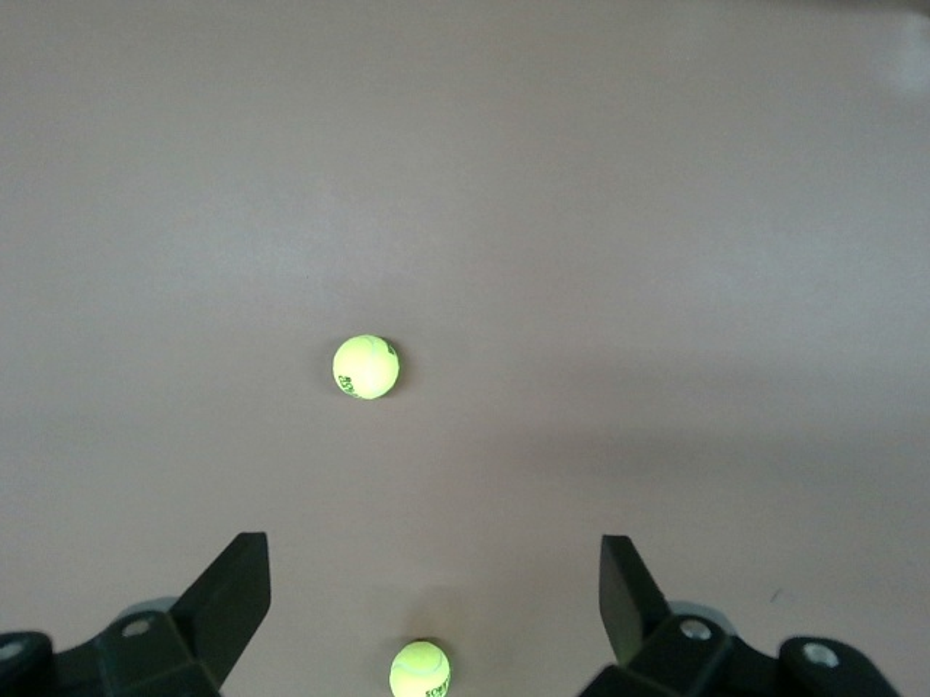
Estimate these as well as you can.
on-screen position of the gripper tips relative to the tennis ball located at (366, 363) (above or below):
Below.
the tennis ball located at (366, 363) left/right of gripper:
Left.
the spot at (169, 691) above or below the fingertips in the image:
Below.
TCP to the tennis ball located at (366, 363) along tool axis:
41.2 cm.
